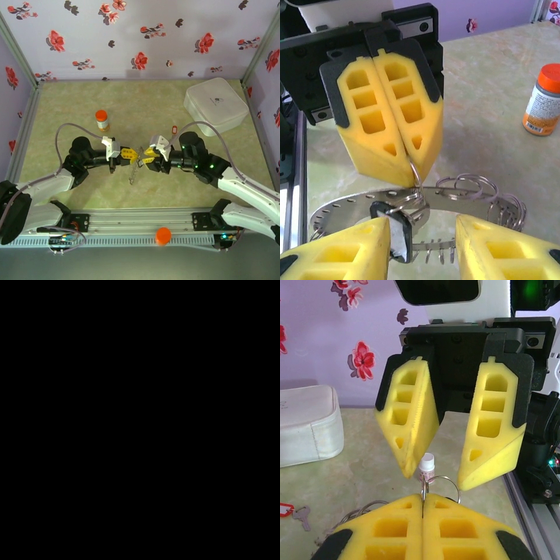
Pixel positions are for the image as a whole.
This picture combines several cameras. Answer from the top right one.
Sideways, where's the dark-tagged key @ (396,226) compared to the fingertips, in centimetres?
1.2 centimeters left, roughly.
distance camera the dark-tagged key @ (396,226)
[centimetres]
The depth is 11.1 centimeters.
